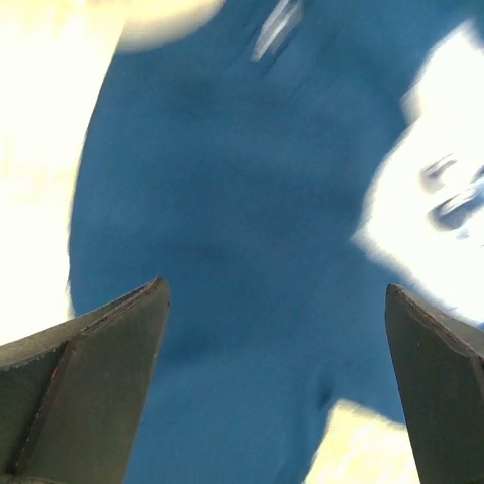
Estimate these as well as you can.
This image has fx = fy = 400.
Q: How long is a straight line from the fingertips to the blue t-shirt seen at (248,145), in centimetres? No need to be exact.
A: ~12 cm.
